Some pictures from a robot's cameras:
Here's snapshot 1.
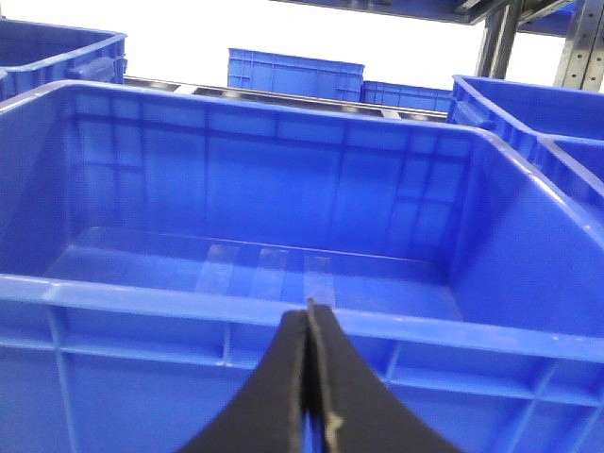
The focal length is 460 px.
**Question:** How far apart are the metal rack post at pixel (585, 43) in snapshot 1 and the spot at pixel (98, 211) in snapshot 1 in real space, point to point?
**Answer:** roughly 122.8 cm

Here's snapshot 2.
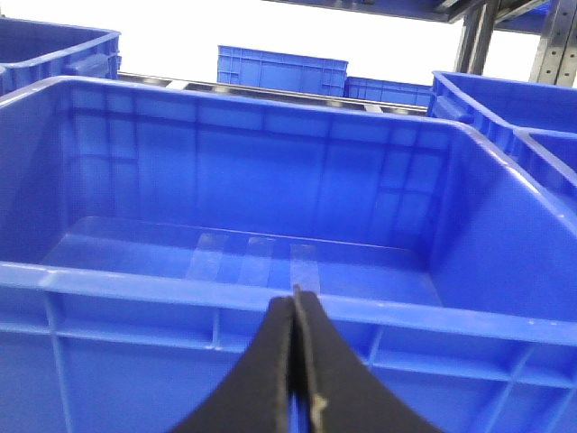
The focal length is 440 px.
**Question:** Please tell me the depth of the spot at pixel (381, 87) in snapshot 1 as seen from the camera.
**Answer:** roughly 170.3 cm

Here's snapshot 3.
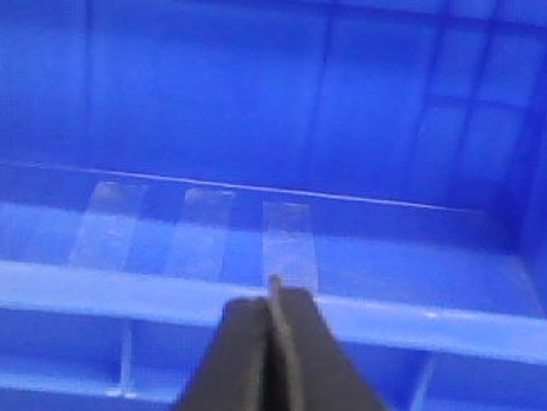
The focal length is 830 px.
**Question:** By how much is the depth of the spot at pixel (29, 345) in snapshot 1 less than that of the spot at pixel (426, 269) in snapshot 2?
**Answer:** 30.8 cm

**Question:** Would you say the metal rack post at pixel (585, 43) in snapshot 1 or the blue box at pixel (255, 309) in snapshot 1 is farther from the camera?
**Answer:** the metal rack post

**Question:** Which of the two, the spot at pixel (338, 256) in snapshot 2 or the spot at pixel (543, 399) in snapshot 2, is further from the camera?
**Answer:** the spot at pixel (338, 256) in snapshot 2

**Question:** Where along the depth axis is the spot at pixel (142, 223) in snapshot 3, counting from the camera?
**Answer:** roughly 48.7 cm

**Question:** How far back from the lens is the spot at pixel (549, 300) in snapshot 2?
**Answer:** roughly 28.8 cm

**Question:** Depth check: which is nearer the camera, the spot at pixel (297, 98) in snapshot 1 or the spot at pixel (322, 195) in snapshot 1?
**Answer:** the spot at pixel (322, 195) in snapshot 1

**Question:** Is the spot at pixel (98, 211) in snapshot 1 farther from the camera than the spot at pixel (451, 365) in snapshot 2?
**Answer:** yes

